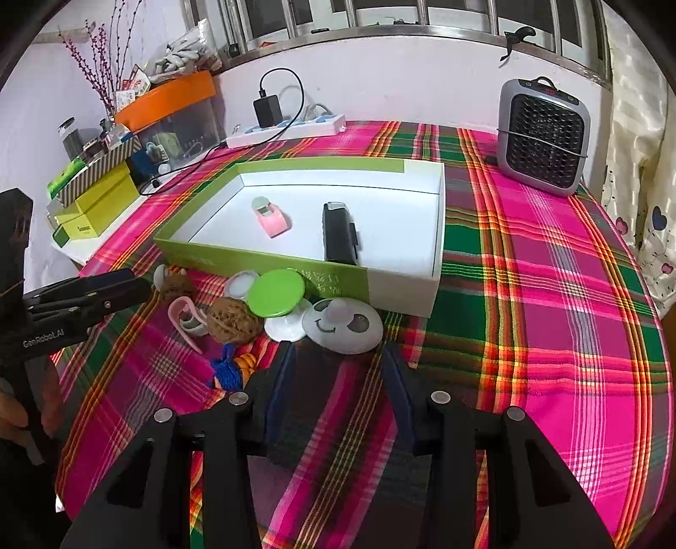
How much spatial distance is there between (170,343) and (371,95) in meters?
0.544

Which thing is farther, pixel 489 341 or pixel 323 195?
pixel 323 195

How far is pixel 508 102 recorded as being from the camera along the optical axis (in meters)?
0.188

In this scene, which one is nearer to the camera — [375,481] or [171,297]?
[375,481]

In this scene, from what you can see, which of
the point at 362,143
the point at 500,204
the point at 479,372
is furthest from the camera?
the point at 362,143

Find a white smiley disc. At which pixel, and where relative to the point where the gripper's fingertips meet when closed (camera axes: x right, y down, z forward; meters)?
(342, 325), offset (0.002, -0.015, 0.000)

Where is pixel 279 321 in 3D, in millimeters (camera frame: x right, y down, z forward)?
(-34, 23, 153)

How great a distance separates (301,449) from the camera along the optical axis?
0.109m

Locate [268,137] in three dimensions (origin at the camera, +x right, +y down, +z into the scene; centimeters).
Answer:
(-13.4, -28.9, 44.4)

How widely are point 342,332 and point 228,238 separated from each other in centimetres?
16.5

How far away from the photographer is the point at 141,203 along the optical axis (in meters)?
0.391

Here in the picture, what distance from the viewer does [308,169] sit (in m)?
0.262

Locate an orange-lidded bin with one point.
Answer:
(169,96)

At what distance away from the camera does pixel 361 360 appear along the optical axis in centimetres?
13.7

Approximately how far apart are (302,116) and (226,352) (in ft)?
1.857

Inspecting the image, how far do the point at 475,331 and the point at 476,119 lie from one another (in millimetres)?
476

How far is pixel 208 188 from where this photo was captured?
0.251 m

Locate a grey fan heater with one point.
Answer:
(543,137)

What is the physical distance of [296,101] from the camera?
0.483 metres

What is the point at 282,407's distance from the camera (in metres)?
0.083
